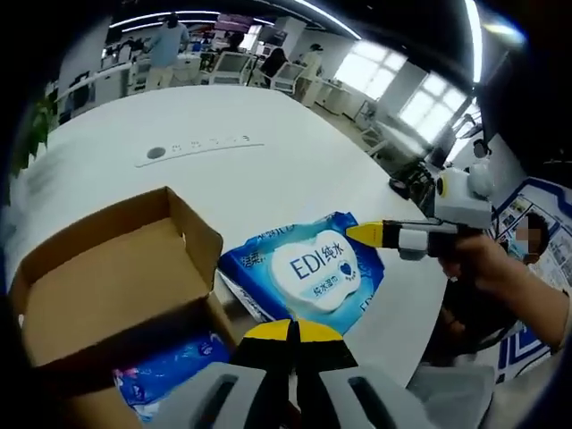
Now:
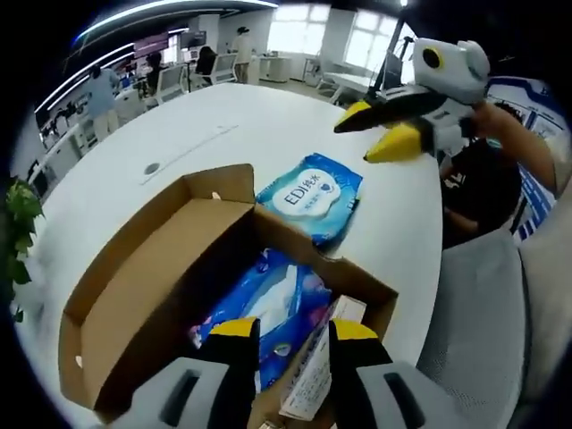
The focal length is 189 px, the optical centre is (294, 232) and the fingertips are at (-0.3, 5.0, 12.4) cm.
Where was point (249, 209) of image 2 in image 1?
[202, 297]
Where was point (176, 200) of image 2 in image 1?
[152, 211]
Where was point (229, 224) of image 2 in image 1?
[177, 303]
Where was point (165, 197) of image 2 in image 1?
[141, 204]
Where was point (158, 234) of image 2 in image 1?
[120, 242]
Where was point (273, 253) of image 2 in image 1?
[219, 343]
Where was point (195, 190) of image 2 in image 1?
[172, 211]
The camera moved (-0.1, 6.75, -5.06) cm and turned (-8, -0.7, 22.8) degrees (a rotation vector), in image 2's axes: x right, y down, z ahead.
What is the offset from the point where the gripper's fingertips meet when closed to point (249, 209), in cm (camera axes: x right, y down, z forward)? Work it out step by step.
Same point in image 1: (202, 297)
Lens distortion: too large to triangulate
Depth by eye: about 16.5 cm
Right of the camera = (x - centre x) * depth / focal length = (249 - 294) * 16.5 / 189 = -3.9 cm
Down from the camera = (y - centre y) * depth / focal length = (209 - 232) * 16.5 / 189 = -2.0 cm
From the fingertips = (right, down, depth) - fingertips = (-3.9, -2.0, 16.5) - (-0.3, 5.0, 12.4) = (-3.6, -7.0, 4.1) cm
If I closed now, would that point be between the fingertips? no
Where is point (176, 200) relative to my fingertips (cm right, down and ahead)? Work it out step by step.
Same point in image 1: (152, 211)
Lens distortion: too large to triangulate
Depth by eye: about 23.6 cm
Right of the camera: about -17.5 cm
Down from the camera: about -4.7 cm
From the fingertips = (right, down, depth) - fingertips = (-17.5, -4.7, 23.6) - (-0.3, 5.0, 12.4) = (-17.2, -9.7, 11.2) cm
If I closed now, would that point be between the fingertips? no
